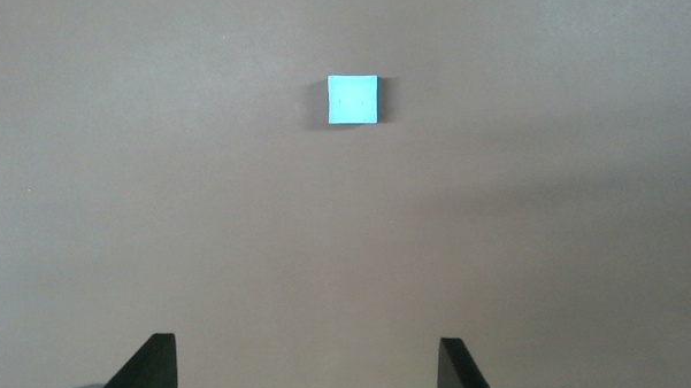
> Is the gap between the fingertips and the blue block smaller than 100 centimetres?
yes
